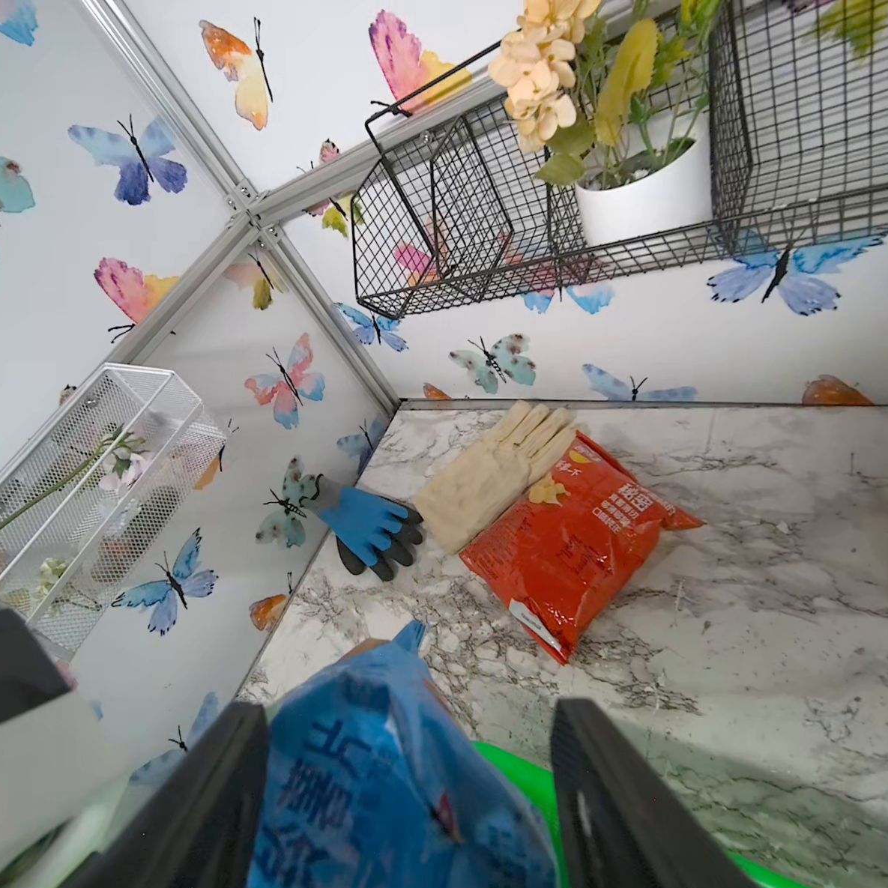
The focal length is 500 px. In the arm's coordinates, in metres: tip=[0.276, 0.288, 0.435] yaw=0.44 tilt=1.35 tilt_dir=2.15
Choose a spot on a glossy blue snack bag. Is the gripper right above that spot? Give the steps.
Glossy blue snack bag: pixel (394, 816)
Where the gripper would land: (398, 733)
Error right in the image: about -0.002 m
Error up in the image: about -0.011 m
Image right, in the arm's axes = (cos(yaw), sin(yaw)) = (cos(0.44), sin(0.44)) = (0.905, 0.426)
Image up, in the arm's axes = (-sin(yaw), cos(yaw)) = (-0.426, 0.905)
Move = error right * image right + error up * image up = -0.002 * (0.905, 0.426) + (-0.011) * (-0.426, 0.905) = (0.003, -0.011) m
Target = tip + move = (0.276, 0.288) + (0.003, -0.011) = (0.279, 0.277) m
Distance to move = sqrt(0.003^2 + (-0.011)^2) = 0.011 m
Lined up (within 0.02 m)? 0.011 < 0.02, so yes
